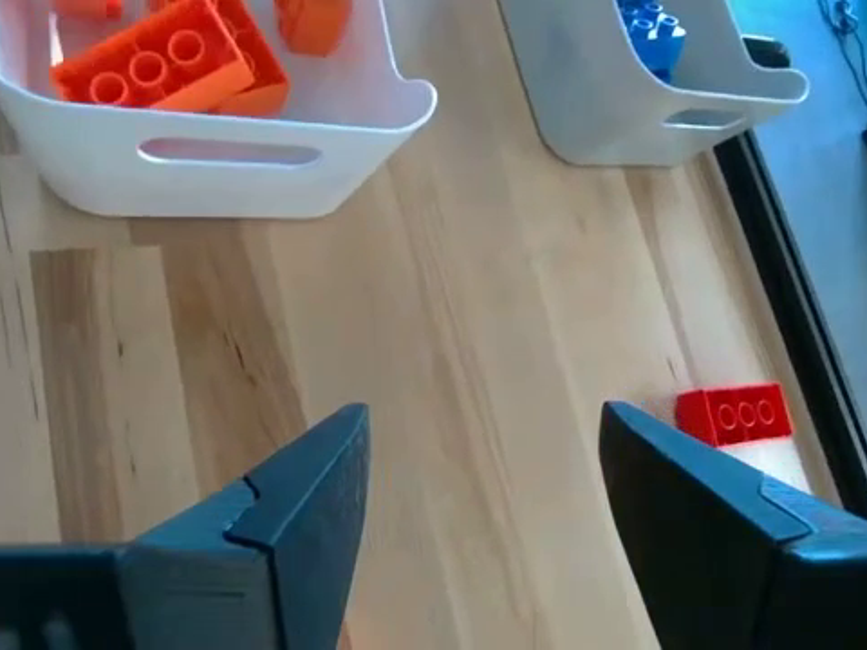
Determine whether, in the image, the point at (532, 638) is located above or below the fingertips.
below
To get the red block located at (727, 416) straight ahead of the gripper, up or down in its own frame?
down
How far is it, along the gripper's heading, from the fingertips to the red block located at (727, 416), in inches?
roughly 7.1 in
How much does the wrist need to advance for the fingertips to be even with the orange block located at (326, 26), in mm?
roughly 193 mm
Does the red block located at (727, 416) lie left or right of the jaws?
right
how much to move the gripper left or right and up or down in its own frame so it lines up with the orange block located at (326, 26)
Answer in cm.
6.0 cm to the left and 8.9 cm up
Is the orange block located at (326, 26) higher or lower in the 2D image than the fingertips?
higher
